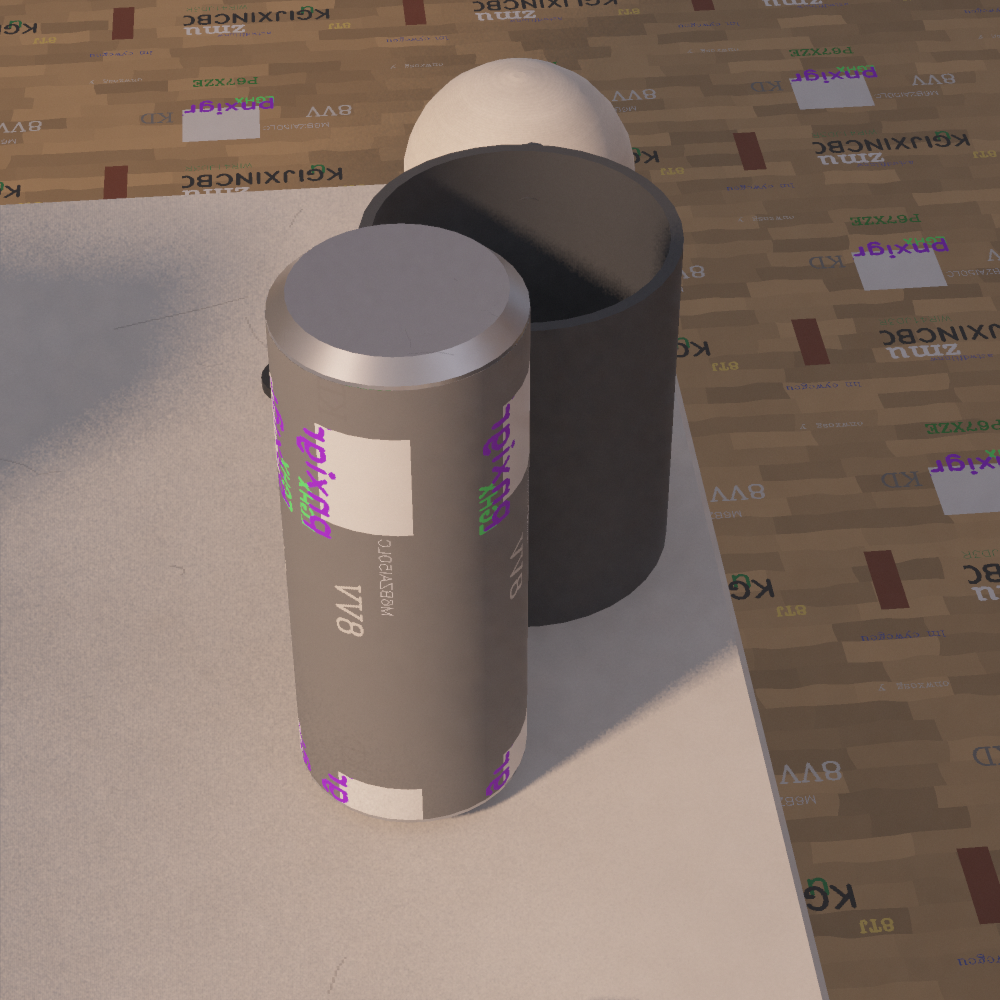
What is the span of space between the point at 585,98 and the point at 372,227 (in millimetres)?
190

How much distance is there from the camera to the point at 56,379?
66.6 cm

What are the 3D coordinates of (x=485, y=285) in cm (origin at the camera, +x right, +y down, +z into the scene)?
(-0.3, -4.3, 47.3)

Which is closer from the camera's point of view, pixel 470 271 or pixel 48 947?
pixel 470 271

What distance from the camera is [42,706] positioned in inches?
22.47

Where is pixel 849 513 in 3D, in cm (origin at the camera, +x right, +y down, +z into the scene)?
(26.0, 1.0, 176.6)

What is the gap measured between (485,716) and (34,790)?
11.0 centimetres

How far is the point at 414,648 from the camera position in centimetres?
50.1

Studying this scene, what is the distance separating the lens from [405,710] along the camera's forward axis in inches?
20.21

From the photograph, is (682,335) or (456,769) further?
(682,335)

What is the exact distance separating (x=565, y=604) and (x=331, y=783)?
8.3 centimetres

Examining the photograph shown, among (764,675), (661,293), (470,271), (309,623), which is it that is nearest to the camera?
(470,271)

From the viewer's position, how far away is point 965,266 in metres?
2.003

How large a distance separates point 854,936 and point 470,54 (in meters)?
1.085

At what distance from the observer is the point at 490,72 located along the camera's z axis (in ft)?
2.180

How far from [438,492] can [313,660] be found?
0.063m

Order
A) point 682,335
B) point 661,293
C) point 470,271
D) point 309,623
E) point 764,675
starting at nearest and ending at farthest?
point 470,271
point 309,623
point 661,293
point 764,675
point 682,335

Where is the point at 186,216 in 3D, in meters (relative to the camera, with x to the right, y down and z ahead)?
(-0.096, -0.087, 0.727)

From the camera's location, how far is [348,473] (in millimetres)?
471

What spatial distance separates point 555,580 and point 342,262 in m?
0.132

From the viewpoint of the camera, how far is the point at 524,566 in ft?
1.682

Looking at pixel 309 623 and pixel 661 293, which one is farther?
pixel 661 293

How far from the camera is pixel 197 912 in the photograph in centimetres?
52.3
